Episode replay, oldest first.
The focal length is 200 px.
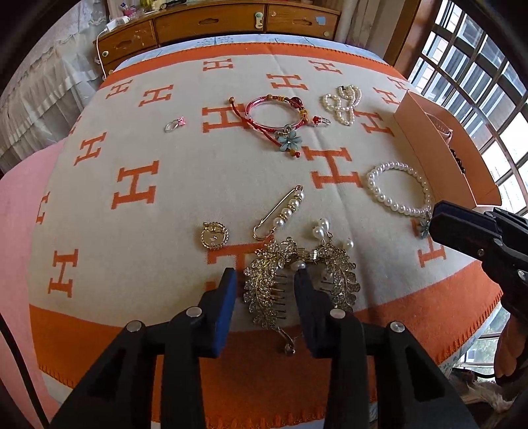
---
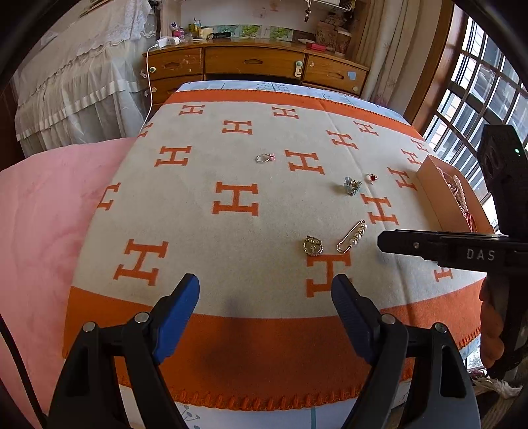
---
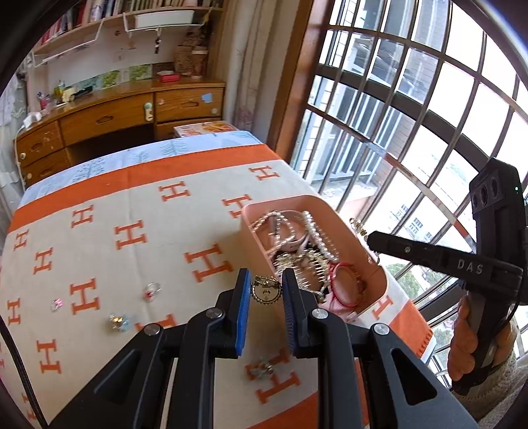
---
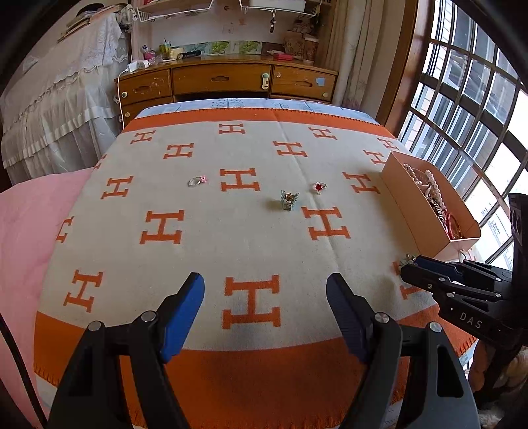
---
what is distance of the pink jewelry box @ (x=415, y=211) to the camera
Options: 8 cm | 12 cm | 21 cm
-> 21 cm
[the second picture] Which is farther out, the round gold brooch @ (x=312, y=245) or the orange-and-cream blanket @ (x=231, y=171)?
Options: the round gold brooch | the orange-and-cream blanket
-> the orange-and-cream blanket
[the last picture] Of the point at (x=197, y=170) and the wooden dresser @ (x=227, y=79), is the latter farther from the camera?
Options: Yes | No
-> Yes
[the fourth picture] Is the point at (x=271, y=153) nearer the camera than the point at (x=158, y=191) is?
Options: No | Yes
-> No
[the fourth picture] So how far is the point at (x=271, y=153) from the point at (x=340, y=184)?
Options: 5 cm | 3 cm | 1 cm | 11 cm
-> 11 cm
